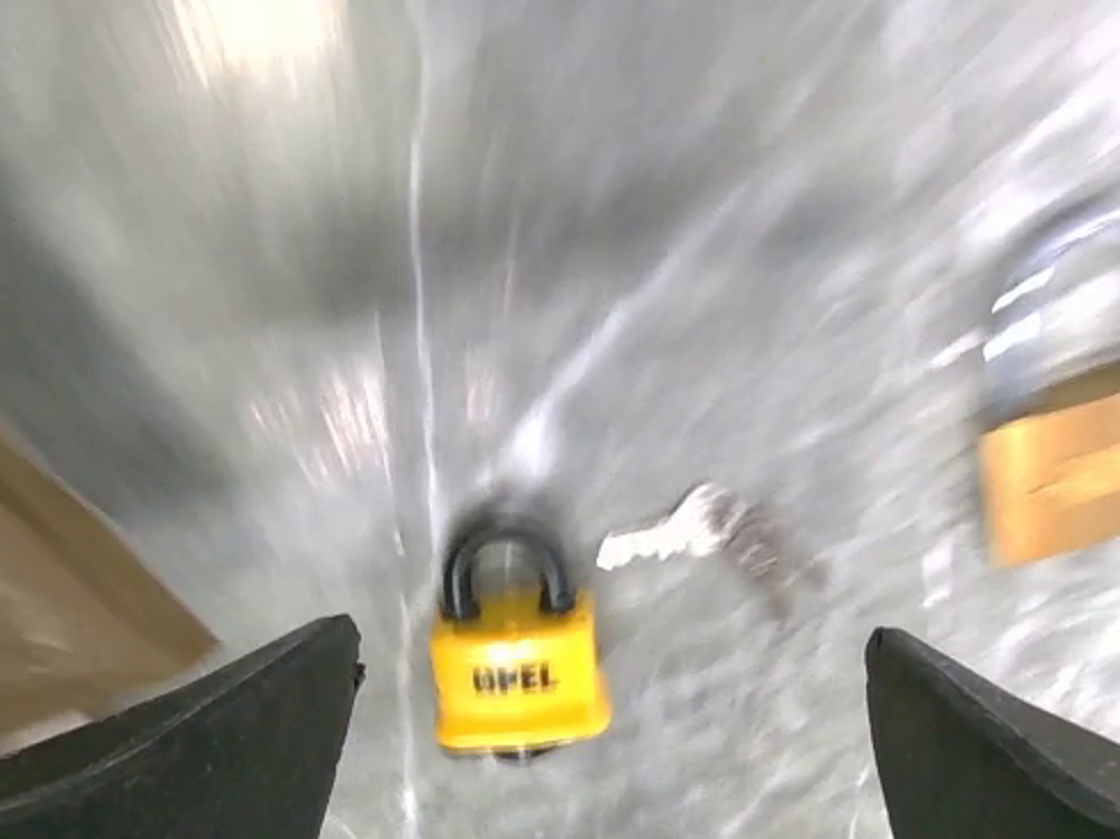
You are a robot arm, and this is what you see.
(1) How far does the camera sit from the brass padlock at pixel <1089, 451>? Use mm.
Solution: Approximately 259 mm.
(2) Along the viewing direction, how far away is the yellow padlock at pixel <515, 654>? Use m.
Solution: Approximately 0.239 m.
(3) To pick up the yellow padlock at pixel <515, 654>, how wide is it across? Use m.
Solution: Approximately 0.043 m.
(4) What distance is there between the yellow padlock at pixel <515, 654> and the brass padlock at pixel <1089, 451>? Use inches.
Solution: Approximately 6.9 in.
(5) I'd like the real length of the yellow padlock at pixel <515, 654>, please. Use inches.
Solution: Approximately 2.6 in.
